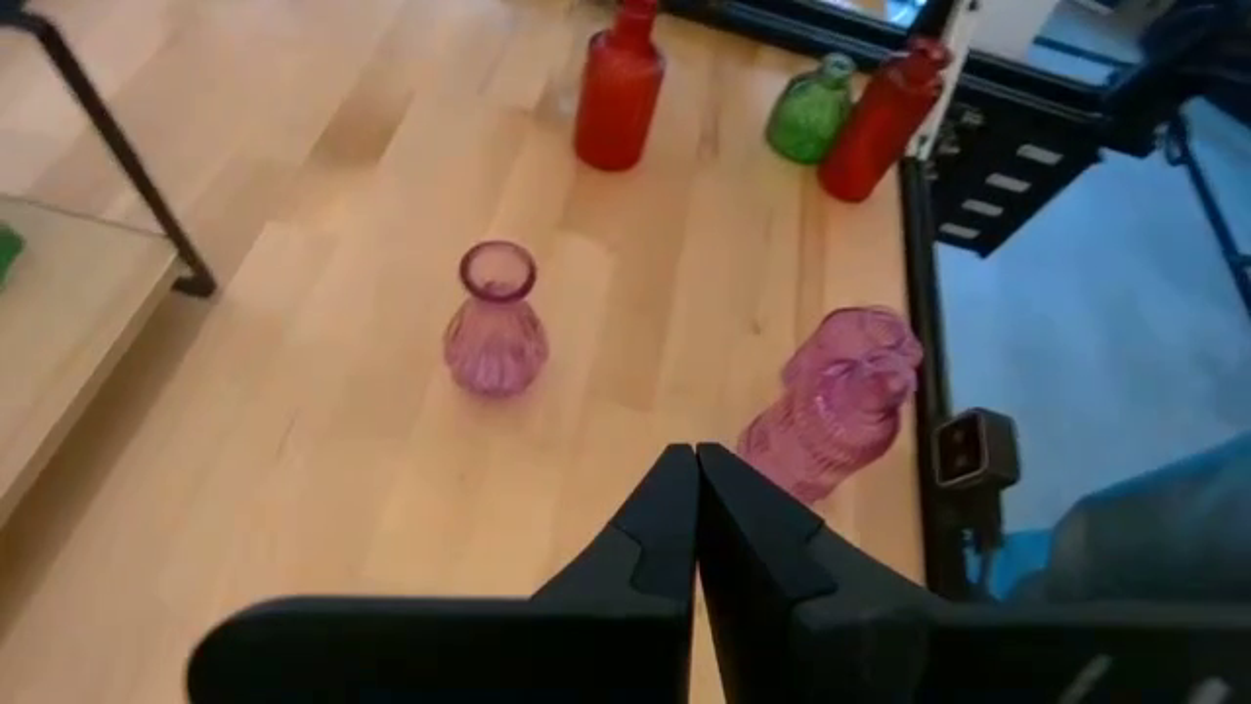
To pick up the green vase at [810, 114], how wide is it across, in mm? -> 57 millimeters.
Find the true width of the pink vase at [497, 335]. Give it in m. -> 0.045 meters.
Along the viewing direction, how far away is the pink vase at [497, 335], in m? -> 0.341 meters.
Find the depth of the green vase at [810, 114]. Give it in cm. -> 53.8 centimeters.
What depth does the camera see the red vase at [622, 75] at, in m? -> 0.444 meters.
